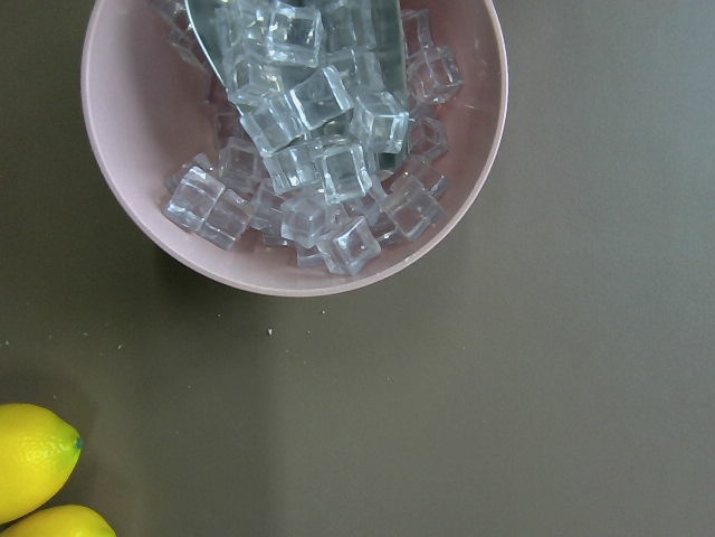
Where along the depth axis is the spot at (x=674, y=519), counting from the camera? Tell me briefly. Somewhere near 354 mm.
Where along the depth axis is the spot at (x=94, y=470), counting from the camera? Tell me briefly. Somewhere near 342 mm.
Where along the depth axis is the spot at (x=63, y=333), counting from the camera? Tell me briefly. Somewhere near 339 mm.
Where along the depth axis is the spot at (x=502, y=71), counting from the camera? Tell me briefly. Somewhere near 249 mm.
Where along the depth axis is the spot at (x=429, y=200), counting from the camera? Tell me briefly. Somewhere near 267 mm.
